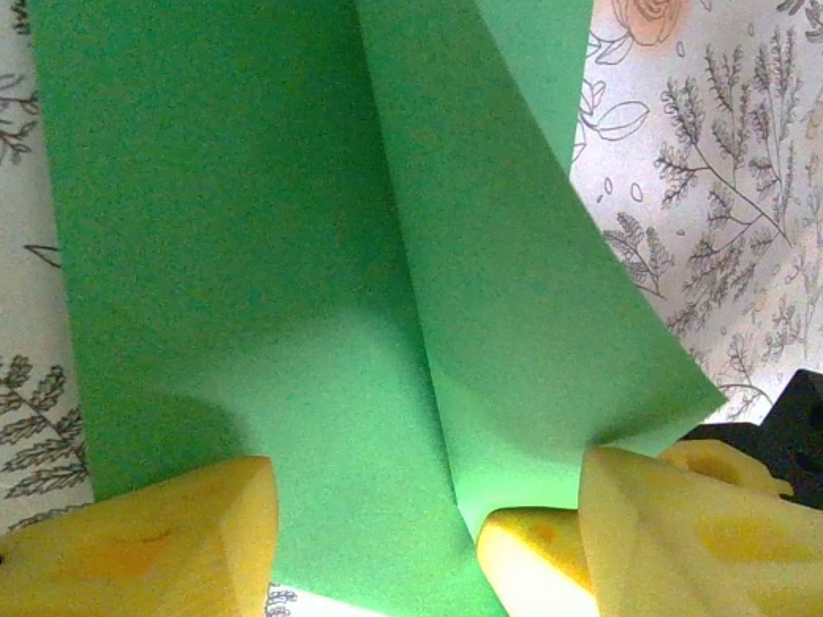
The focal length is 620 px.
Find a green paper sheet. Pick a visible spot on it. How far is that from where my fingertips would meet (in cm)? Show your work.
Where the fingertips would meet: pixel (428, 482), depth ≈ 9.4 cm
Green paper sheet: pixel (247, 241), depth ≈ 9.1 cm
Forward = object depth − fingertip depth = 9.1 − 9.4 = -0.3 cm
Right of the fingertips ≈ -2.7 cm
Down from the fingertips ≈ -3.7 cm
Distance = √(forward² + right² + down²) = √((-0.3)² + (-2.7)² + (-3.7)²) = 4.6 cm
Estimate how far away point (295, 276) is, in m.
0.097
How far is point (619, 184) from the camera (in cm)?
14.9
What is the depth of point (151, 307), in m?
0.084
